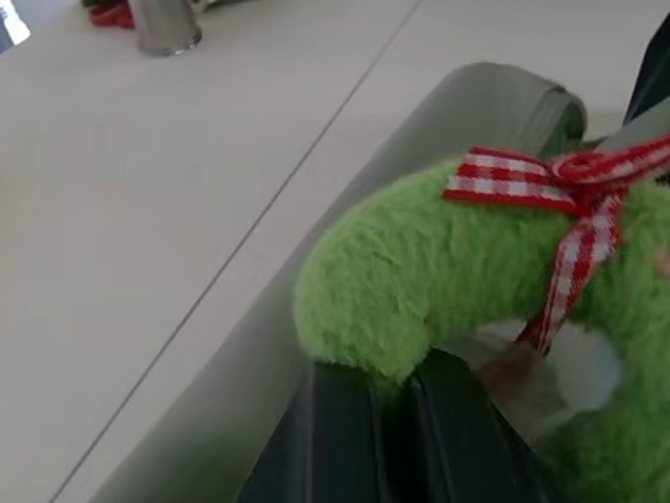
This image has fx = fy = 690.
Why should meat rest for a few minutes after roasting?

Resting helps the meat hold on to its juices when it is sliced.

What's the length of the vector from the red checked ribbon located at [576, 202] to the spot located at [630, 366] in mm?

Just about 21 mm.

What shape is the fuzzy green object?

Curved, like a ring or hook

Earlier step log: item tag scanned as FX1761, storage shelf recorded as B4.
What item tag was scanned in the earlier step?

The item tag scanned was FX1761.

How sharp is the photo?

The photo is rather soft and slightly blurry.

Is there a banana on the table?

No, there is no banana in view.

